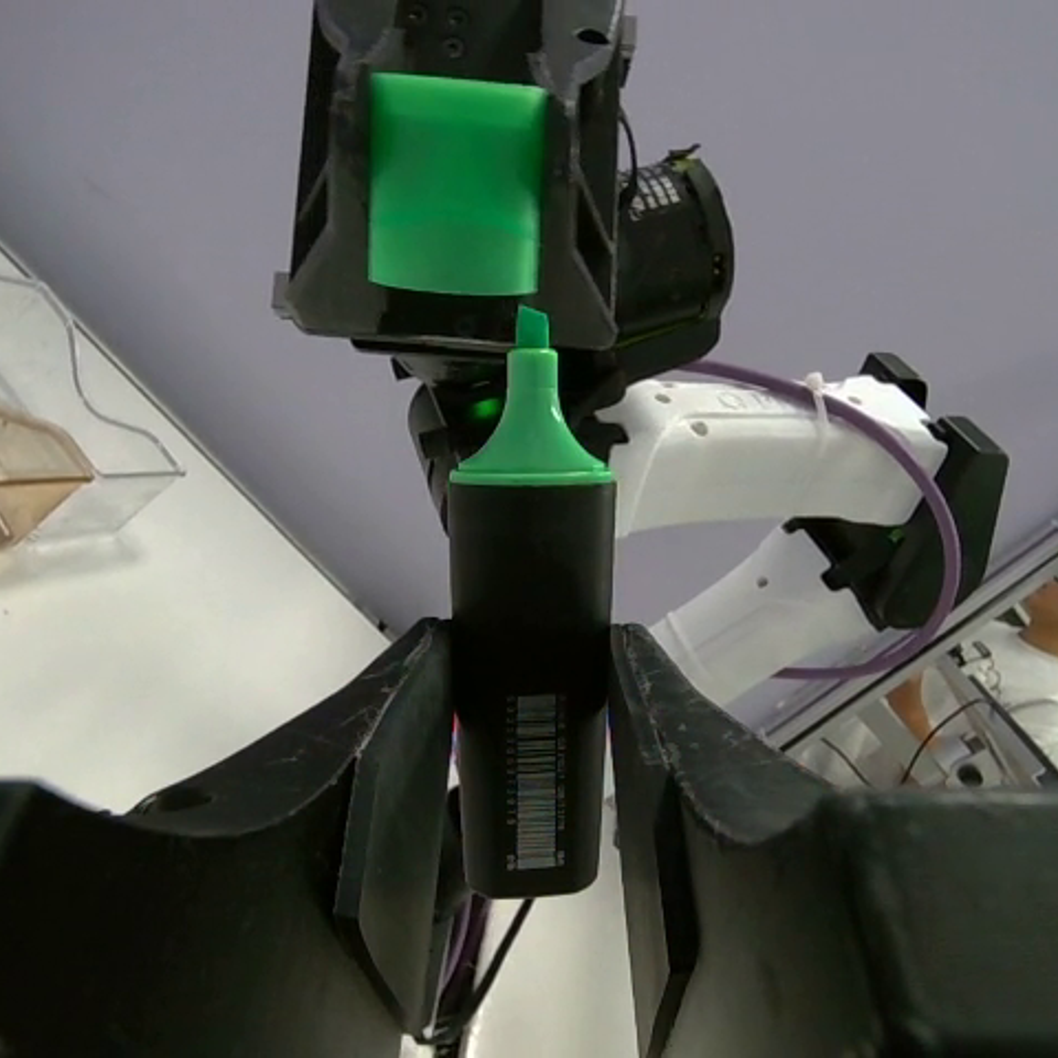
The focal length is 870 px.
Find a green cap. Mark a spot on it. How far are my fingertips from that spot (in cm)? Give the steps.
Where the fingertips would meet: at (530, 635), depth ≈ 14.9 cm
Green cap: at (457, 144), depth ≈ 12.6 cm
Forward = object depth − fingertip depth = 12.6 − 14.9 = -2.3 cm
Right of the fingertips ≈ -1.0 cm
Down from the fingertips ≈ -7.4 cm
Total distance = √(forward² + right² + down²) = √((-2.3)² + (-1.0)² + (-7.4)²) = 7.8 cm
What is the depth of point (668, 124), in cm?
67.2
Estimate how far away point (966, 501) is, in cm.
41.5
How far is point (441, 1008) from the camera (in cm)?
51.8
